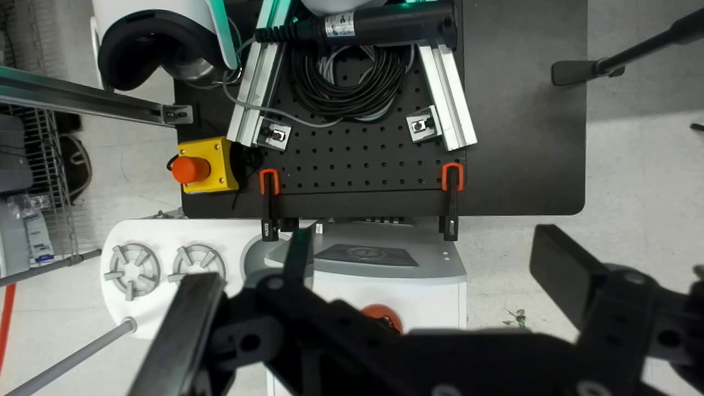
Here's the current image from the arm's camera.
Question: Between the point at <60, 70> and the white box seen at <432, 301>, which is at greater depth?
Answer: the point at <60, 70>

Question: how far the white box seen at <432, 301> from the point at <300, 298>
Answer: 16 inches

Question: What depth would a depth sensor at the camera report for the point at <356, 100>?
Answer: 22 inches

Question: Looking at this photo, is the point at <300, 298> or the point at <145, 275> farther from where the picture was taken?
Answer: the point at <145, 275>

Question: farther from camera: the point at <405, 199> or the point at <104, 153>?
Answer: the point at <104, 153>

